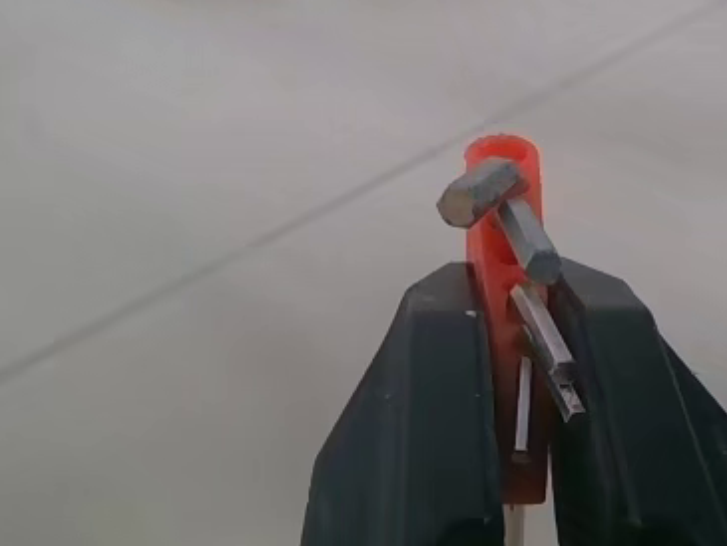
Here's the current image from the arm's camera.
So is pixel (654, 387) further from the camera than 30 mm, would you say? yes
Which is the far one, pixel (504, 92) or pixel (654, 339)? pixel (504, 92)
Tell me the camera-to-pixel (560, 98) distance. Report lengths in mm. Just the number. 399
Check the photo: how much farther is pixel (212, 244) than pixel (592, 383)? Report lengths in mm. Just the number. 218
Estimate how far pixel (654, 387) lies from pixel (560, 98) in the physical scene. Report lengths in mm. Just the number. 357
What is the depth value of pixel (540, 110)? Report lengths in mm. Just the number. 388
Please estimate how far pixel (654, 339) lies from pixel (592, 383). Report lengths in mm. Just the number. 9
